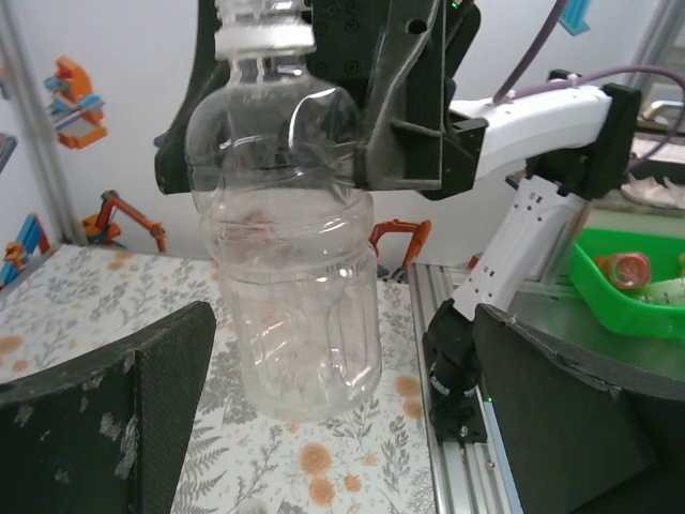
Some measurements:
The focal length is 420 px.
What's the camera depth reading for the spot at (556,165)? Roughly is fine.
47 centimetres.
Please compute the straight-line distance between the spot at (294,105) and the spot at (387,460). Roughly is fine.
51 centimetres.
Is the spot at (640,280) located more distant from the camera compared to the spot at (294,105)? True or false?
True.
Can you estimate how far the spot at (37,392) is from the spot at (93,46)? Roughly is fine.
82 centimetres.
